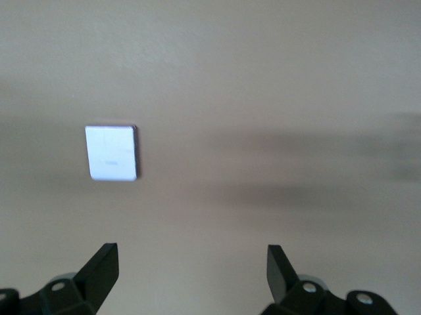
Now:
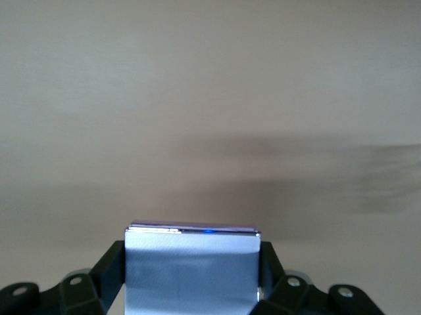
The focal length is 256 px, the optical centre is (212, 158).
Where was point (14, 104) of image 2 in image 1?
[76, 56]
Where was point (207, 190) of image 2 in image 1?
[238, 143]
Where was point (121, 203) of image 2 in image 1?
[161, 150]
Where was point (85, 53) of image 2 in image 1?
[138, 10]
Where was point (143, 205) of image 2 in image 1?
[180, 153]
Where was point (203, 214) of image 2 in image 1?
[233, 164]
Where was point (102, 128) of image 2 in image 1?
[149, 80]
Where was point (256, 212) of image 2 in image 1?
[282, 167]
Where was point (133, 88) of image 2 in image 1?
[178, 44]
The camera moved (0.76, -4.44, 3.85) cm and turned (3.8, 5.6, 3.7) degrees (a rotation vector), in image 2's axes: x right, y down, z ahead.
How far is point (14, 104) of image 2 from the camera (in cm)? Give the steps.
In image 1: (76, 56)
Lens distortion: small
Without the rotation = (76, 56) rotated by (-3.8, -5.6, -3.7) degrees = (40, 80)
Parallax in x = 40 - 14 = 26 px
Pixels from centre = 40 - 212 = -172 px
Depth = (focal length · move right - pixels from centre · move ahead) / parallax = (256 · 0.76 - (-172) · 3.85) / 26 = (194.56 - (-662.2)) / 26 = 856.76 / 26 = 33.0 cm
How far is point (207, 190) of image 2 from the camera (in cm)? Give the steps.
In image 1: (238, 143)
Lens distortion: small
Without the rotation = (238, 143) rotated by (-3.8, -5.6, -3.7) degrees = (212, 159)
Parallax in y = 159 - 190 = -31 px
Pixels from centre = 159 - 158 = 1 px
Depth = (focal length · move down - pixels from centre · move ahead) / parallax = (256 · (-4.44) - 1 · 3.85) / (-31) = (-1136.64 - 3.85) / (-31) = -1140.49 / (-31) = 36.8 cm
